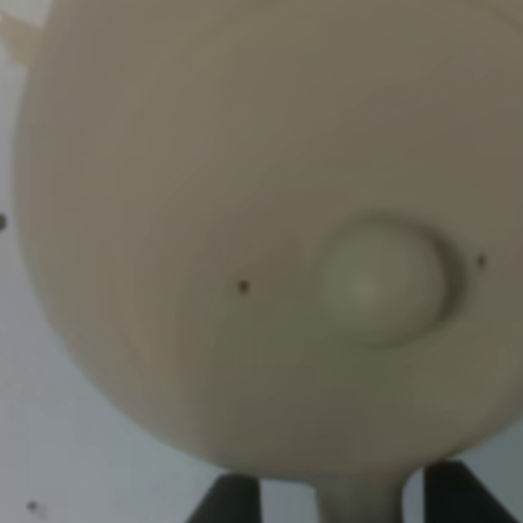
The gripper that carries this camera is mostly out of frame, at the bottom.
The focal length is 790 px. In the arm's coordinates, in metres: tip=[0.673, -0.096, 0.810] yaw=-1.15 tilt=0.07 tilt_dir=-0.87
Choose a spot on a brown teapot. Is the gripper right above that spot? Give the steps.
Brown teapot: at (330, 223)
Spot straight below the gripper: (335, 499)
Error right in the image ≈ -0.001 m
Error up in the image ≈ 0.043 m
Image right, in the arm's axes = (cos(yaw), sin(yaw)) = (cos(-1.15), sin(-1.15)) = (0.408, -0.913)
Image up, in the arm's axes = (-sin(yaw), cos(yaw)) = (0.913, 0.408)
Move = error right · image right + error up · image up = -0.001 · (0.408, -0.913) + 0.043 · (0.913, 0.408) = (0.039, 0.018) m
New position = tip + move = (0.673, -0.096) + (0.039, 0.018) = (0.712, -0.078) m
Distance to move = √(0.039² + 0.018²) = 0.043 m
Lined up (within 0.02 m)? 0.043 ≥ 0.02, so no
